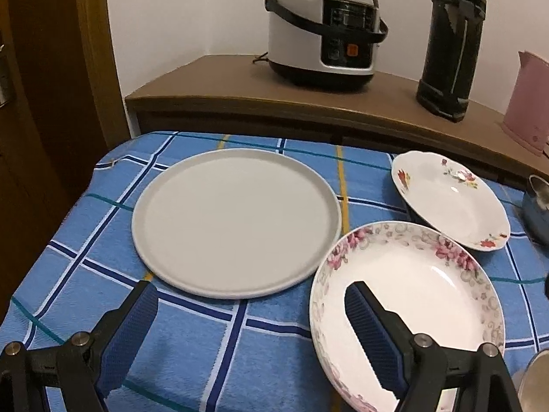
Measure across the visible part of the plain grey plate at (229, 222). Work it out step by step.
Physical span ~ 19.7 cm
Edge pixels: (131, 223), (341, 223)
Apparent span = 341 - 131 = 210 px
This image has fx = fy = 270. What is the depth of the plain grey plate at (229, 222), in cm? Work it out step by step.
Distance = focal length * physical span / apparent span = 270 * 19.7 / 210 = 25.3 cm
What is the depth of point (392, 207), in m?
0.265
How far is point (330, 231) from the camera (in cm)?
23.4
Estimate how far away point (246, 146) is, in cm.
35.0
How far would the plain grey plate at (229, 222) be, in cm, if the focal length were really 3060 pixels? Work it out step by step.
Distance = focal length * physical span / apparent span = 3060 * 19.7 / 210 = 287.1 cm
